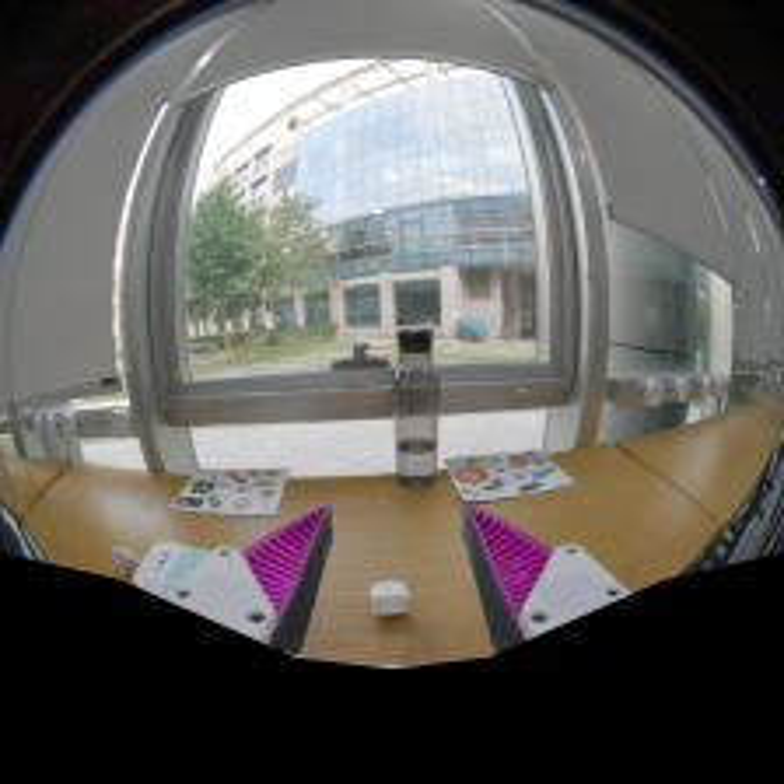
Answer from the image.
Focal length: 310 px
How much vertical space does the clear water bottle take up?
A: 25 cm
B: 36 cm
A: 25 cm
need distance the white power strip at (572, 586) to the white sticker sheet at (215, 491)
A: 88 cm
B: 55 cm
B: 55 cm
